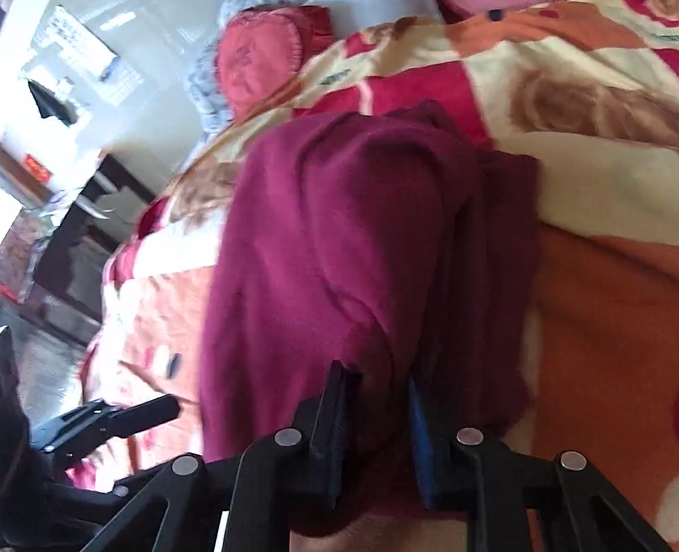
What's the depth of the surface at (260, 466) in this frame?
6.7 cm from the camera.
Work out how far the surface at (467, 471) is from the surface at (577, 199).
About 16.9 cm apart.
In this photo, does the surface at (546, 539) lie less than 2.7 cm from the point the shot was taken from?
nope
